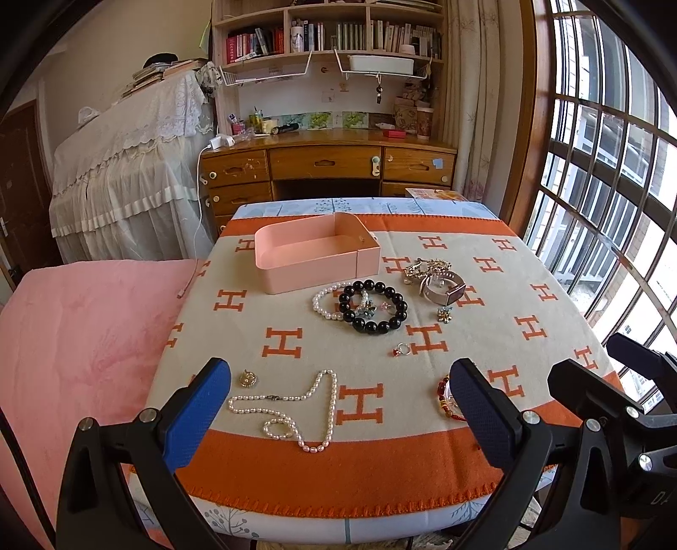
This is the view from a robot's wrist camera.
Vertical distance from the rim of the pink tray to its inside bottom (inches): 1.7
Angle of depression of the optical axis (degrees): 39
